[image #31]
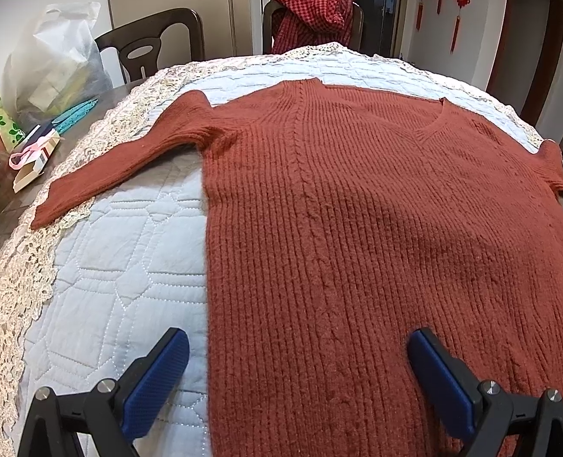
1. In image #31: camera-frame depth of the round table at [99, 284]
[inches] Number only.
5.2
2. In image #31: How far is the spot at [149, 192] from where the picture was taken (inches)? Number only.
7.2
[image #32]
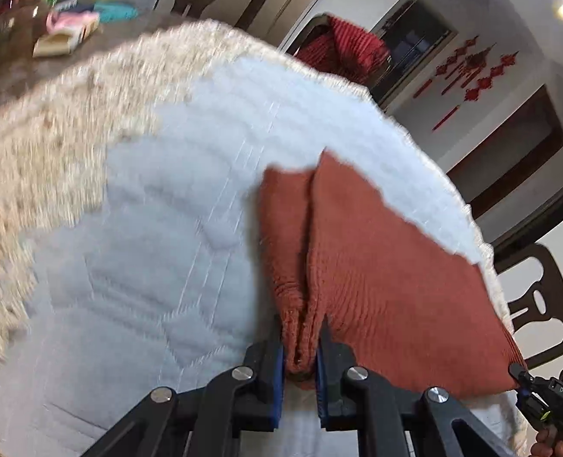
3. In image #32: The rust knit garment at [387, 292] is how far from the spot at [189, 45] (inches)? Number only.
15.6
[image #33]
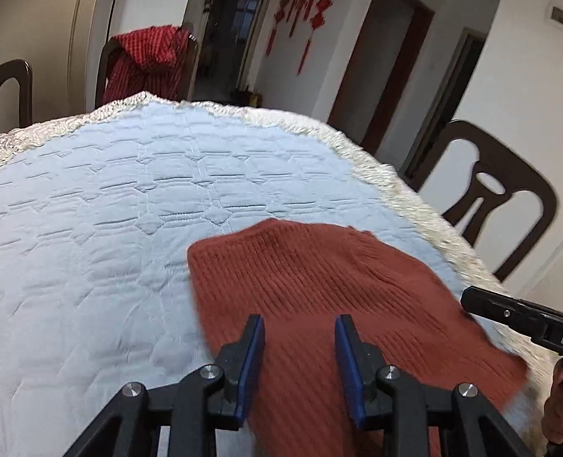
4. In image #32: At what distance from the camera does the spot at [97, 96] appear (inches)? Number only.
6.3
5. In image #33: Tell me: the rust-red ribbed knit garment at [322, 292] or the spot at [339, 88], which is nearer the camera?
rust-red ribbed knit garment at [322, 292]
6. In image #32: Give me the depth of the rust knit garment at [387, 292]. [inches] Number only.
6.6
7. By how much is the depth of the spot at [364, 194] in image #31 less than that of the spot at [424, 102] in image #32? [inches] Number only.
95.0
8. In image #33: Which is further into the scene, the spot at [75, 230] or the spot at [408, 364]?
spot at [75, 230]
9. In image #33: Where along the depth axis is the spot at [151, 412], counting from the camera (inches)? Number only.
2.3
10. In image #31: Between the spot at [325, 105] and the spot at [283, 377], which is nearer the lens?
spot at [283, 377]
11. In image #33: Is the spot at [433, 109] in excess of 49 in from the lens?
yes
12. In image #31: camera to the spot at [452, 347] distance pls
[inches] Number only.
3.6
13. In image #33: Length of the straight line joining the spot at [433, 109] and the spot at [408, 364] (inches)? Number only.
113.1
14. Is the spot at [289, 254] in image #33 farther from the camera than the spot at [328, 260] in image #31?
yes
